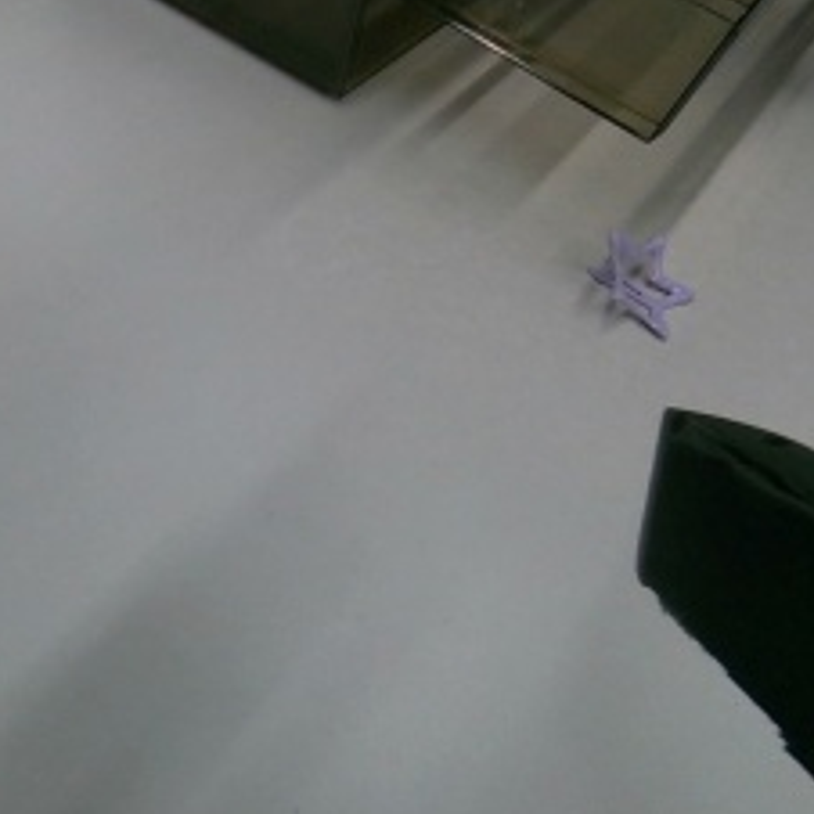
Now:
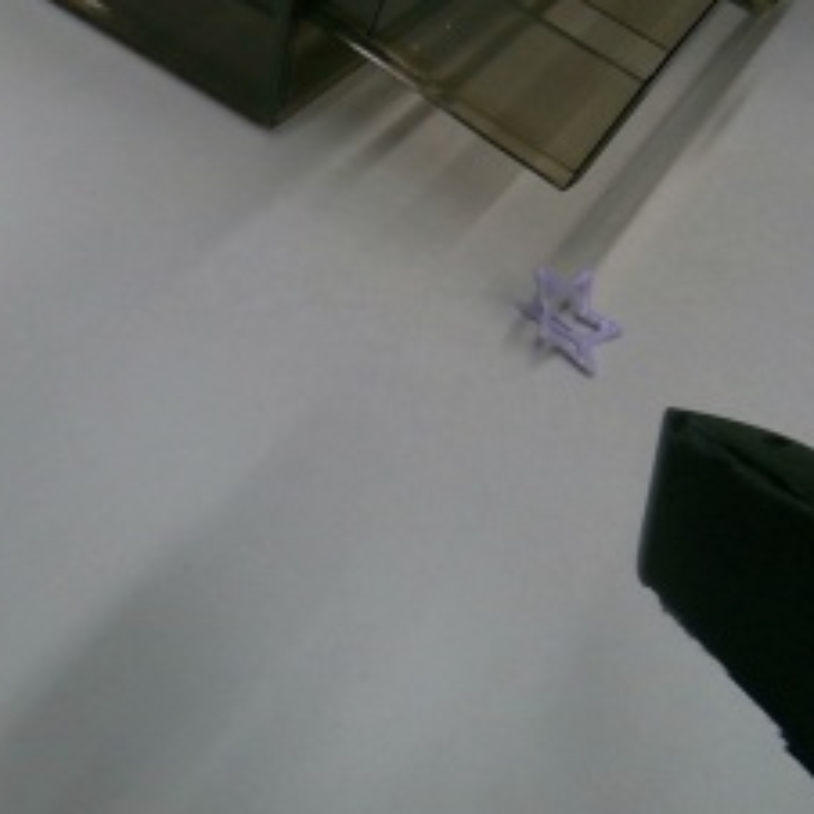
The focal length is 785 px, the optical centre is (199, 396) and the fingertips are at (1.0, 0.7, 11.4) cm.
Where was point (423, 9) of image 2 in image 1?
out of view
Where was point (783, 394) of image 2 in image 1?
out of view
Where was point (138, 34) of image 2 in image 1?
[206, 7]
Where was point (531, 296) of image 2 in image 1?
[602, 261]
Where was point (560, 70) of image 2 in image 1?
[638, 20]
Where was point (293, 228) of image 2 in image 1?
[360, 197]
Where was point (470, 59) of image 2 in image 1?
[550, 17]
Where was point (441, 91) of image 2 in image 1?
[521, 50]
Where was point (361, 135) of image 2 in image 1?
[430, 103]
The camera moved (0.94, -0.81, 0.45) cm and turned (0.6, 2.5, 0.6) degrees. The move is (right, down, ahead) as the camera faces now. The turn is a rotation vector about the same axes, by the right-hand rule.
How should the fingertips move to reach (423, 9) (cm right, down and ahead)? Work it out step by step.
Match in image 1: out of view, so can't triangulate
Depth ≈ 18.8 cm
Right of the camera = (x − centre x) × depth ÷ focal length = (423 − 199) × 18.8 ÷ 785 = 5.4 cm
Down from the camera = (y − centre y) × depth ÷ focal length = (9 − 396) × 18.8 ÷ 785 = -9.3 cm
Offset = (right, down, depth) − fingertips = (5.4, -9.3, 18.8) − (1.0, 0.7, 11.4) = (4.4, -10.0, 7.4) cm
Between the fingers? no
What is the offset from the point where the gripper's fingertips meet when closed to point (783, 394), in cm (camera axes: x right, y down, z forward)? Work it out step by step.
Match in image 1: out of view, so can't triangulate
Depth ≈ 19.3 cm
Right of the camera ≈ 14.5 cm
Down from the camera ≈ -0.1 cm
Offset = (right, down, depth) − fingertips = (14.5, -0.1, 19.3) − (1.0, 0.7, 11.4) = (13.5, -0.8, 7.9) cm
Between the fingers? no
